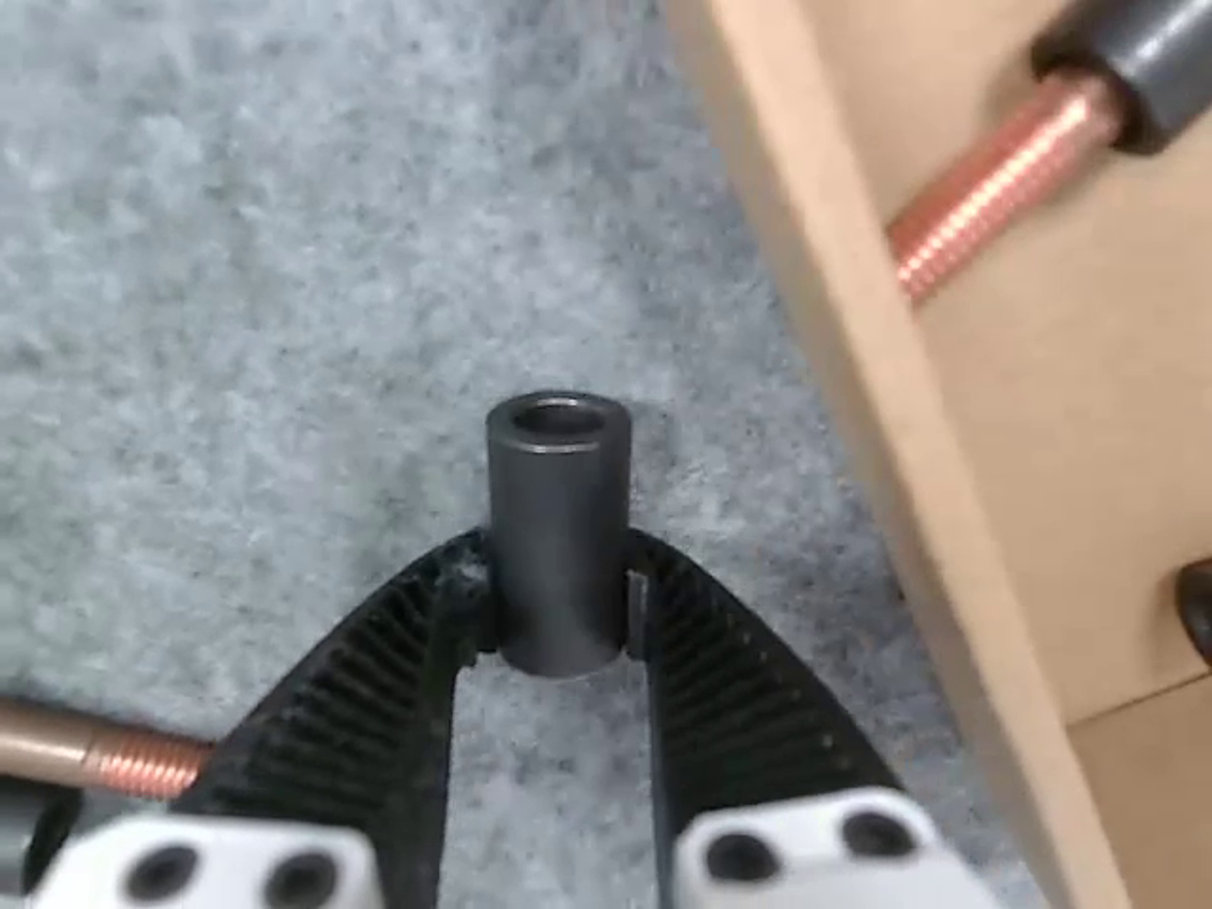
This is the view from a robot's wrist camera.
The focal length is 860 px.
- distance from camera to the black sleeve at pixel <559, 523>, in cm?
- 10.5 centimeters
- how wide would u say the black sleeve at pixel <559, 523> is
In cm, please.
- 1.9 centimeters
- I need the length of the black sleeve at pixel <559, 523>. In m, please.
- 0.039 meters
